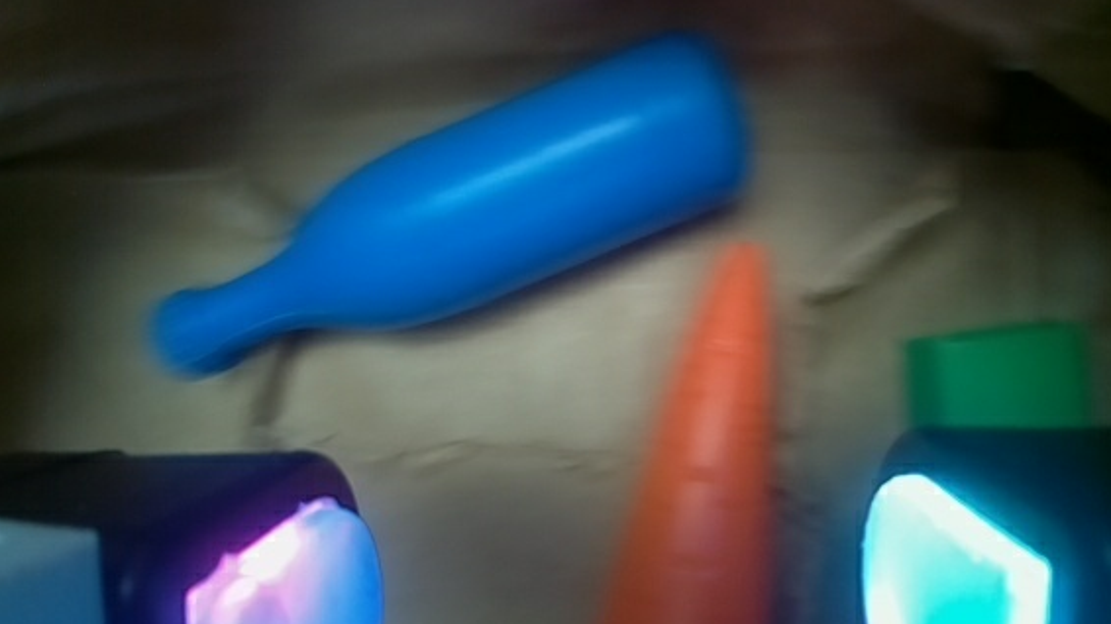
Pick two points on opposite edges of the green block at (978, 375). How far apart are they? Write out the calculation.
Physical size ~ 3.3 cm
Edges: (905, 375), (1088, 375)
Apparent size = 1088 - 905 = 183 px
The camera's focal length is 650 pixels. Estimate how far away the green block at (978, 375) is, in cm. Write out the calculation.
Distance = focal length * physical size / apparent size = 650 * 3.3 / 183 = 11.7 cm
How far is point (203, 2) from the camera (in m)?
0.117
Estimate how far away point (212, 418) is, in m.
0.131
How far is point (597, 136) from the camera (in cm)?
10.8
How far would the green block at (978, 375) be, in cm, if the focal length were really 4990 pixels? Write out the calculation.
Distance = focal length * physical size / apparent size = 4990 * 3.3 / 183 = 90.0 cm
